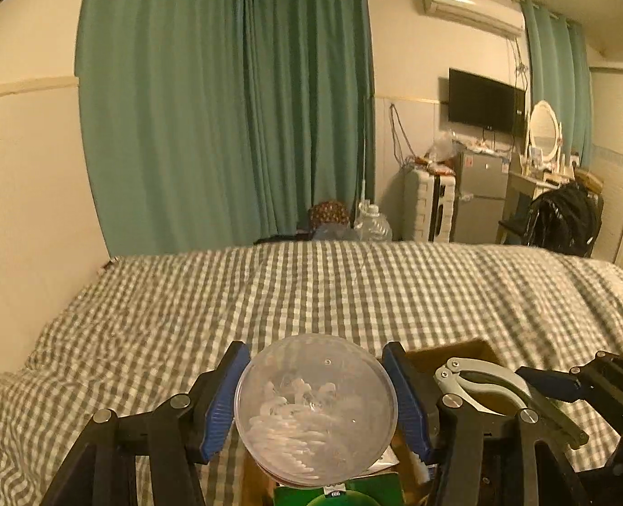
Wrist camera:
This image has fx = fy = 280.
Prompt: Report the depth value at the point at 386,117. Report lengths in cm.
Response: 186.6 centimeters

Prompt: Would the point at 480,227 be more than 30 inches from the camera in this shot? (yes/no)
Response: Yes

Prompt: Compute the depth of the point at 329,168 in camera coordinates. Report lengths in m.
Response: 2.200 meters

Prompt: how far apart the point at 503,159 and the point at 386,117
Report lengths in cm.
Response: 90.6 centimeters

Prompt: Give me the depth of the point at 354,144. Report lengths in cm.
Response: 205.7 centimeters

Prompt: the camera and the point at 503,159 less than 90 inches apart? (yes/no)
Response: Yes

